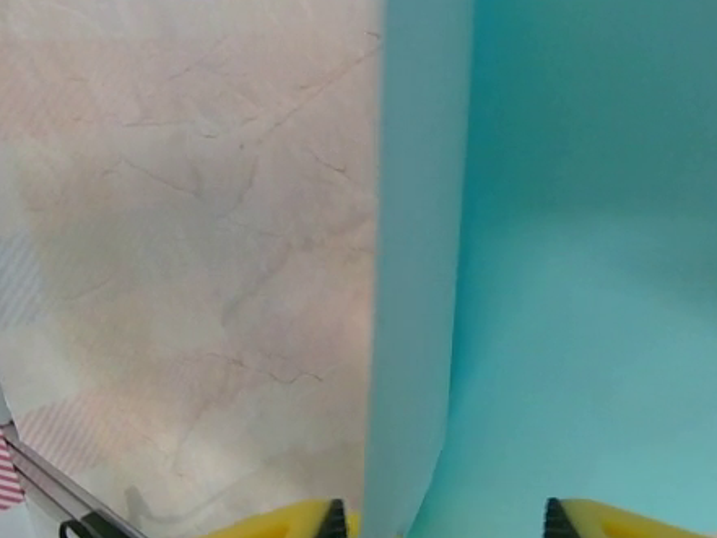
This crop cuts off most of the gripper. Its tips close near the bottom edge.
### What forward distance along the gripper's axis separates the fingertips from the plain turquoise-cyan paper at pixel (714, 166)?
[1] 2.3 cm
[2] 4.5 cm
[2]

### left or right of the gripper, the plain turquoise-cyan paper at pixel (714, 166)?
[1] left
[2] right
[2]

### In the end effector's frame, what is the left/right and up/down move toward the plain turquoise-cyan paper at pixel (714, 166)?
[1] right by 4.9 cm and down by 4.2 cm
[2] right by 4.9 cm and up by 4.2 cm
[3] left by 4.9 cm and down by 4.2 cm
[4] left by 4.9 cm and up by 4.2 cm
[2]

